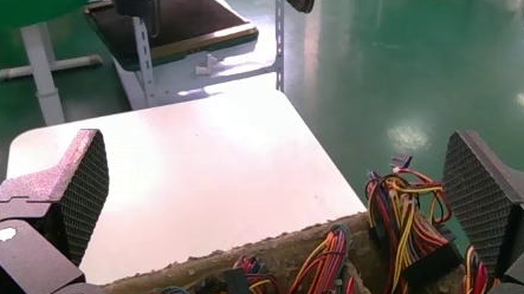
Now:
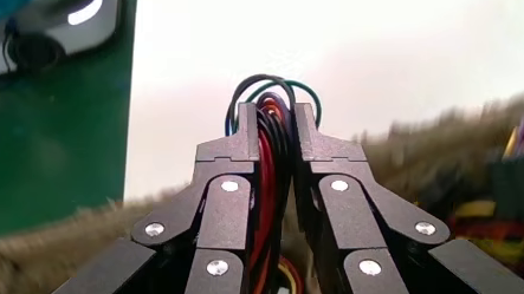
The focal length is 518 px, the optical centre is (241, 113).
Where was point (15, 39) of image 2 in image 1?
out of view
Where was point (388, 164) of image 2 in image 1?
[186, 274]
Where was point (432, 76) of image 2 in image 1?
[240, 224]
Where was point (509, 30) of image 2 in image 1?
[292, 193]
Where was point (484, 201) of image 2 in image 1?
[228, 291]
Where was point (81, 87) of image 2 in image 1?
out of view
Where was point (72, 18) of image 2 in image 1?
out of view
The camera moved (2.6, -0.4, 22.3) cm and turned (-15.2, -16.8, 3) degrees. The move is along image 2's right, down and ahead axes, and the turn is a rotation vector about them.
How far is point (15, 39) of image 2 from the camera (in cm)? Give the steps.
Match in image 1: out of view, so can't triangulate
Estimated depth ≈ 187.6 cm
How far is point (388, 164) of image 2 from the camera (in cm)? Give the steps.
Match in image 1: (186, 274)
Lens distortion: small
Without the rotation = (186, 274) rotated by (15.2, 16.8, -3) degrees = (344, 131)
Parallax in x = 344 − 388 = -44 px
Pixels from centre = 344 − 241 = 103 px
Depth = (focal length × move right − pixels from centre × move ahead) ÷ parallax = (518 × 2.6 − 103 × 22.3) ÷ (-44) = (1346.8 − 2296.9) ÷ (-44) = -950.1 ÷ (-44) = 21.6 cm
